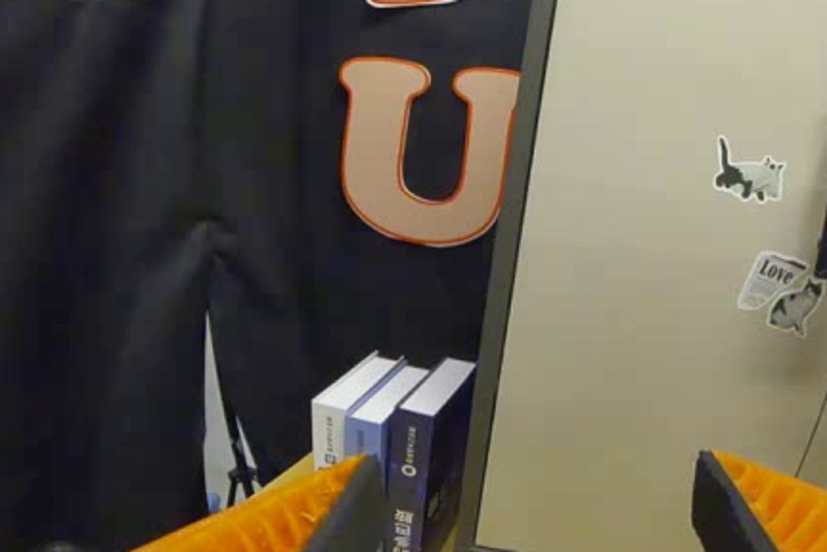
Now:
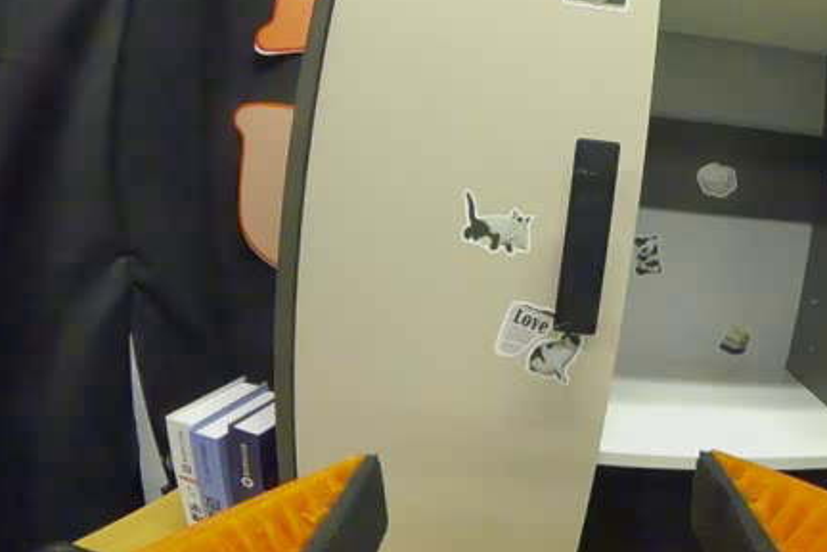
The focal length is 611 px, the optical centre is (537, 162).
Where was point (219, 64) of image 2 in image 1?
[317, 18]
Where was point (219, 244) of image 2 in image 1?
[309, 210]
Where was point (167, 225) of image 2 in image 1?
[256, 189]
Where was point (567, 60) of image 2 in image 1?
[814, 11]
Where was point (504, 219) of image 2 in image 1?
[757, 166]
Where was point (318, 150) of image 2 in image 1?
[553, 90]
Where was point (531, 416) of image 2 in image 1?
[764, 375]
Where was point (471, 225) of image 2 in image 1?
[724, 171]
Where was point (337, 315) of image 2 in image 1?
[566, 272]
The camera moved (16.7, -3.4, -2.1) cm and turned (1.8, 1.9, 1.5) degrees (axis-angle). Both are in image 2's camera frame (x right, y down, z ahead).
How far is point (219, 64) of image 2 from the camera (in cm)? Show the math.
Match in image 1: (317, 18)
Lens distortion: too large to triangulate
Depth by eye: about 98.5 cm
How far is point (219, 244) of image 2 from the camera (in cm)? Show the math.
Match in image 1: (309, 210)
Lens distortion: too large to triangulate
Depth by eye: about 98.9 cm
